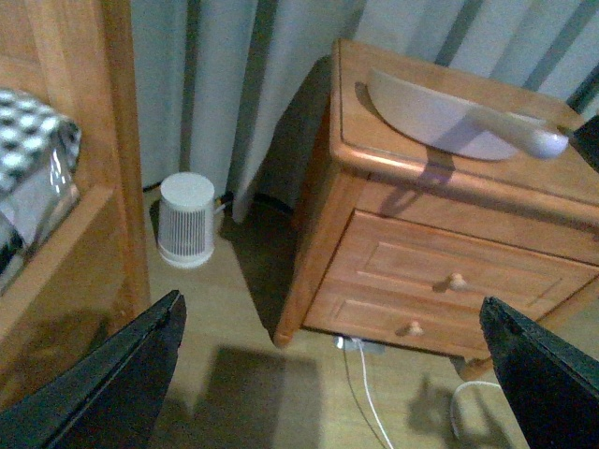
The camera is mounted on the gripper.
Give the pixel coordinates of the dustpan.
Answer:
[440, 122]
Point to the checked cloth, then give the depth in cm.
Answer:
[29, 159], 30.6 centimeters
